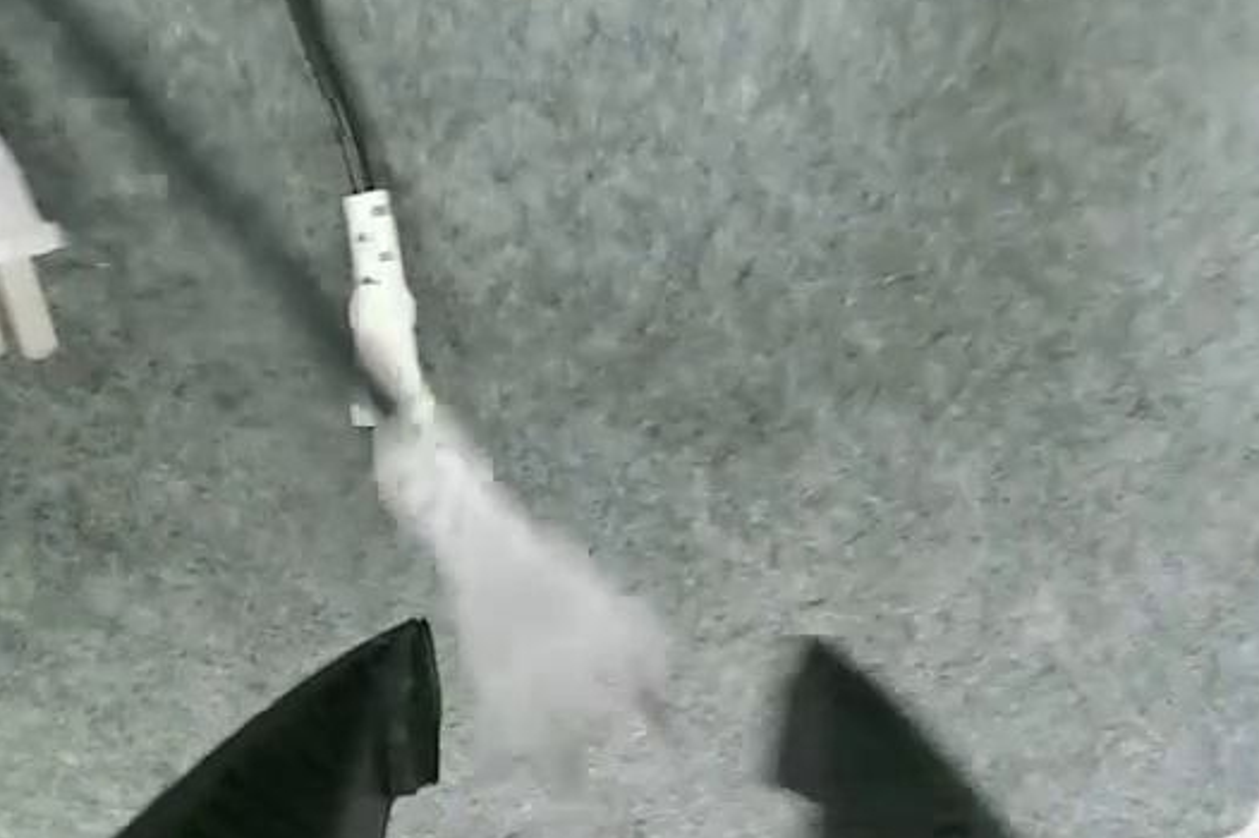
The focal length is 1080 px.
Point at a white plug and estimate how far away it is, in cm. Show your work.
Location: (381, 312)
Edges: (359, 195), (403, 416)
Size in the image = sqrt((403 - 359)^2 + (416 - 195)^2) = 225 px
Real size ≈ 4.3 cm
Distance from the camera = focal length * real size / size in the image = 1080 * 4.3 / 225 = 20.6 cm
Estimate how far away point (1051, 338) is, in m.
0.24
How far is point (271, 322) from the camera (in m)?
0.19
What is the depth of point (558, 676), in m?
0.24
